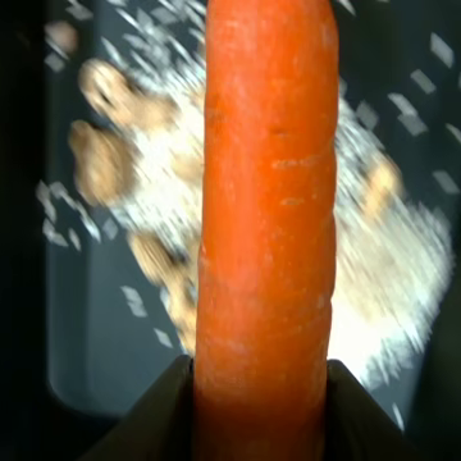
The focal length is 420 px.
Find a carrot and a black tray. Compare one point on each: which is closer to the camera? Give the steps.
Carrot: at (273, 78), depth ≈ 6.9 cm
Black tray: at (24, 427), depth ≈ 17.7 cm
Comparison: 6.9 < 17.7
Answer: carrot
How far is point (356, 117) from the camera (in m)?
0.159
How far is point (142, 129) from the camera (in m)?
0.159
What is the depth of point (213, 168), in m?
0.075
